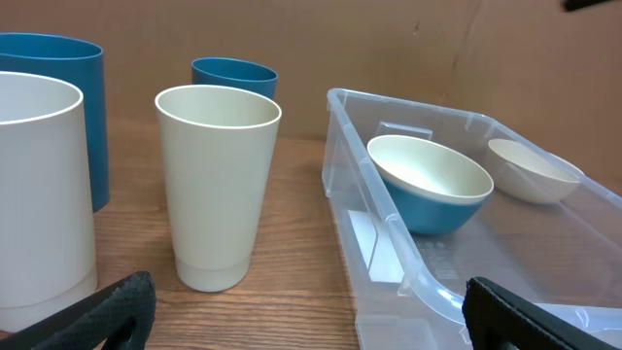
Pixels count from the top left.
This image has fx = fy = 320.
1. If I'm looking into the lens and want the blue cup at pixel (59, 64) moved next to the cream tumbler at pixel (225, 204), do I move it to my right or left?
left
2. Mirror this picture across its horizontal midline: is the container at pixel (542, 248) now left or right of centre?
right
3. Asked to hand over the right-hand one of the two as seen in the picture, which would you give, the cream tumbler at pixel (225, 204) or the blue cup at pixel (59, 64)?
the cream tumbler
